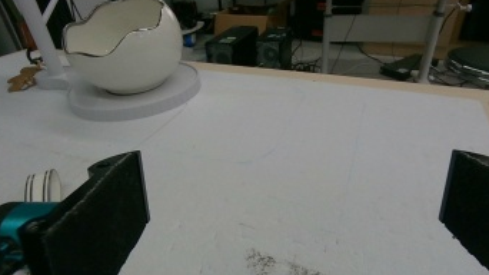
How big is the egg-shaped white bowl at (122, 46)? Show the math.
Real size ≈ 12.8 cm
Edge pixels: (75, 72), (176, 21)
Size in pixels = sqrt((176 - 75)^2 + (72 - 21)^2) = 113 px
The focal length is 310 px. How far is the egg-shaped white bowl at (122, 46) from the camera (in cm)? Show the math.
Depth = focal length * real size / size in pixels = 310 * 12.8 / 113 = 35.1 cm
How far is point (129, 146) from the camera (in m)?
0.30
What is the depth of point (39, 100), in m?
0.41
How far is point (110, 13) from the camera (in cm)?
40.3
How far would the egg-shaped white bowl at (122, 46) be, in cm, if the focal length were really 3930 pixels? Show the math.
Depth = focal length * real size / size in pixels = 3930 * 12.8 / 113 = 445.2 cm
